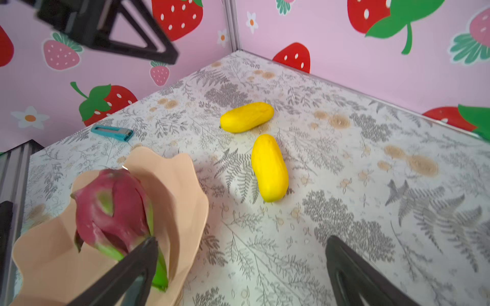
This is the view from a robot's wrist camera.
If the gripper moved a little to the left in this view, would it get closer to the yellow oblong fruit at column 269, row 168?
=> no
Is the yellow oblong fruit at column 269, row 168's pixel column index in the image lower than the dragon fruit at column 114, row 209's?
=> no
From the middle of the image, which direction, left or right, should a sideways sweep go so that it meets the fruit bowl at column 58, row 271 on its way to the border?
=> left
